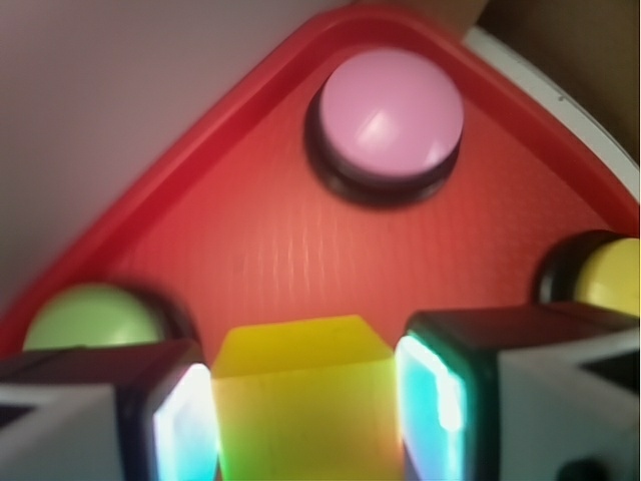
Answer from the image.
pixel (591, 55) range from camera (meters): 0.191
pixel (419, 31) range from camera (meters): 0.197
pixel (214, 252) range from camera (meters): 0.189
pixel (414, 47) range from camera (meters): 0.203
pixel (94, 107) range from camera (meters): 0.146
